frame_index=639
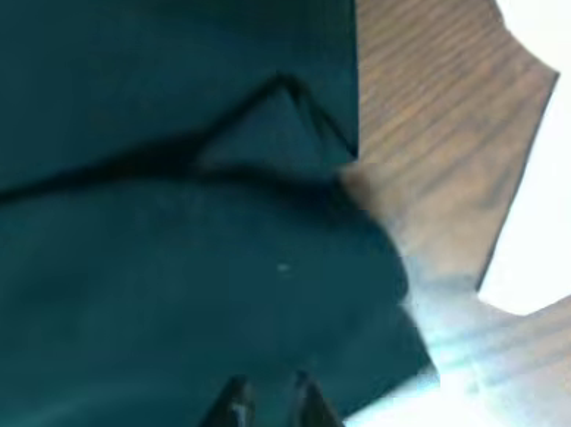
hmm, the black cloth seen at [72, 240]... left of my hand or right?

Left.

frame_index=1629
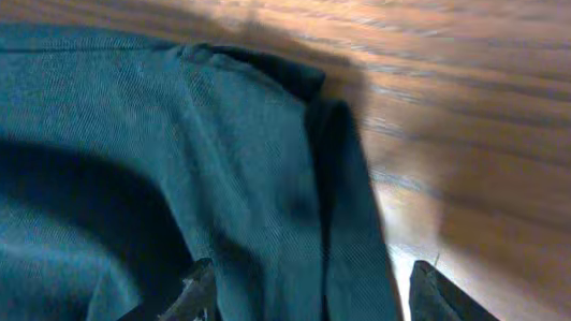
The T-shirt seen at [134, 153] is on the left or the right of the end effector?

Left.

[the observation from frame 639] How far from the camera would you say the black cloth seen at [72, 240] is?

0.24 m.

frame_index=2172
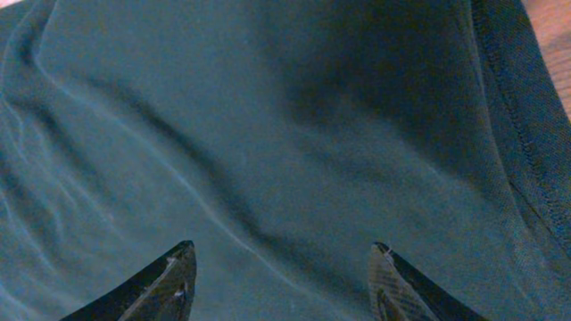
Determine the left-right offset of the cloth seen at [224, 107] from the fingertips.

0.04 m to the left.

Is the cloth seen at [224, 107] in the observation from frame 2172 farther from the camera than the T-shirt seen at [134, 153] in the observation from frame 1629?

Yes.

